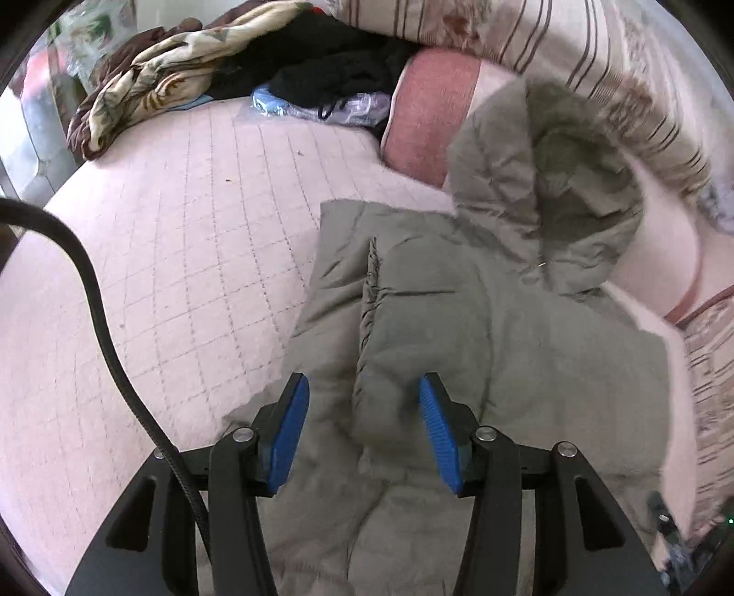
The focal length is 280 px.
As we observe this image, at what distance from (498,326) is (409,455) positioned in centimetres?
9.1

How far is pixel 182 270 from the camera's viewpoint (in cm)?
21.7

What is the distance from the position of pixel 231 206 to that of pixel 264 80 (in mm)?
322

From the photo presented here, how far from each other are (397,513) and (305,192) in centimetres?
31.0

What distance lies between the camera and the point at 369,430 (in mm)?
125

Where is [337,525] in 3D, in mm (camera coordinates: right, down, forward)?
(-16, 124, 122)

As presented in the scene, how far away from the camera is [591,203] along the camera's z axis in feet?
0.871

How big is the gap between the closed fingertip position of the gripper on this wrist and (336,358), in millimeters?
29

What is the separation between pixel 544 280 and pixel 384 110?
345mm

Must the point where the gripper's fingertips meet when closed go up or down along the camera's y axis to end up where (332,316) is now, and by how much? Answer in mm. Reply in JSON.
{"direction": "up", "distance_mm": 28}

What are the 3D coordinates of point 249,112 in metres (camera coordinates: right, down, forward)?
(-0.188, -0.313, 0.348)

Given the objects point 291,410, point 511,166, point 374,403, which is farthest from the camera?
point 511,166

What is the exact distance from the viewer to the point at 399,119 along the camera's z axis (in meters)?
0.350

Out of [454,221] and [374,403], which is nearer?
[374,403]

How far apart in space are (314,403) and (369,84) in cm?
46.7

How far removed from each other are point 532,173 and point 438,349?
8.63 inches

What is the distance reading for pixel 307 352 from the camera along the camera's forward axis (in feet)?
0.523

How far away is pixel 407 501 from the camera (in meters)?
0.137

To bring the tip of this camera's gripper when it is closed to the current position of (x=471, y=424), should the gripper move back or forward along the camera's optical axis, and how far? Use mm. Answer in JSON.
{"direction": "back", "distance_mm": 49}

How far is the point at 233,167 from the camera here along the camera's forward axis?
29.0 cm

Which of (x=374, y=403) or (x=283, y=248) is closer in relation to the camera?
(x=374, y=403)

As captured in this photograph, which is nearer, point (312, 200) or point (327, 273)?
point (327, 273)

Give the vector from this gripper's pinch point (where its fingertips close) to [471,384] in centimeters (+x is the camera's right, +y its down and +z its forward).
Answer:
(5.5, 0.7, 0.5)

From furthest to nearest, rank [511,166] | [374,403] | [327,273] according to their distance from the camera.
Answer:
[511,166]
[327,273]
[374,403]

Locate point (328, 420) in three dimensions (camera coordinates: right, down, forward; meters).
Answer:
(-0.021, 0.063, 0.145)

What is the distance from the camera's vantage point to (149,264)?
0.211 metres

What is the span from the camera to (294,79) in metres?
0.333
